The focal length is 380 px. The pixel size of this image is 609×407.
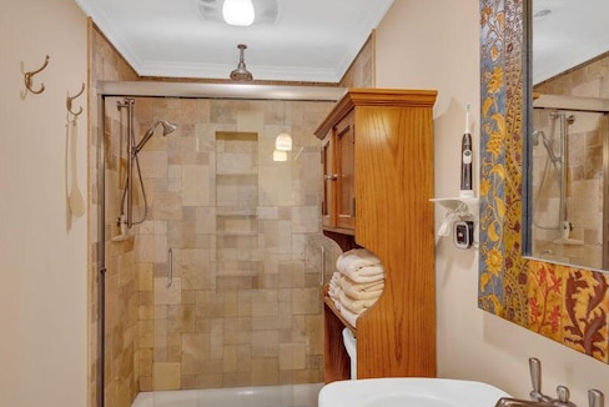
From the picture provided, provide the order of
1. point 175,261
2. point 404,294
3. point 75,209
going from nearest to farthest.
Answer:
point 404,294 → point 75,209 → point 175,261

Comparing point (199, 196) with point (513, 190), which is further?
point (199, 196)

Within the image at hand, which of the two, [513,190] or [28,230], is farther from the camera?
[28,230]

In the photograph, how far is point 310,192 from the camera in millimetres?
2610

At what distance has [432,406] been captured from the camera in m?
0.97

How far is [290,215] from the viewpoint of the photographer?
2593 millimetres

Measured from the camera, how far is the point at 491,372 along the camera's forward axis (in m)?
1.10

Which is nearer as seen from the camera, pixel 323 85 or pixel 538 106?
pixel 538 106

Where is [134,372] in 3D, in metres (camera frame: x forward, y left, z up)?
(2.42, 1.11, -1.10)

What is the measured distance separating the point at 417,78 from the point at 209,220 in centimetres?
155

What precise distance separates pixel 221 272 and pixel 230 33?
59.6 inches

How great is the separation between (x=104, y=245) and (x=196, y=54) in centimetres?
142

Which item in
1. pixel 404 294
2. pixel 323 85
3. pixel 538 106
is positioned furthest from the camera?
pixel 323 85

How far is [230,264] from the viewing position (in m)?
2.53

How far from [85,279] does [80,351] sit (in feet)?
1.15

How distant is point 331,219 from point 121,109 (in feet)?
4.81

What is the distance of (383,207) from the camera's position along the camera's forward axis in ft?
4.36

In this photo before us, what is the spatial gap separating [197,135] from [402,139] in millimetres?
1525

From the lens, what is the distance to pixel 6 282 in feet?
4.10

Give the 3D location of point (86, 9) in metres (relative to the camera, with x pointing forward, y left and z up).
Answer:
(1.86, 1.09, 0.97)

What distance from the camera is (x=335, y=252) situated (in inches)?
102

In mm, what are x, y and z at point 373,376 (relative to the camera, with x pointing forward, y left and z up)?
(1294, -231, -582)

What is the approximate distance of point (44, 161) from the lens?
1495 millimetres
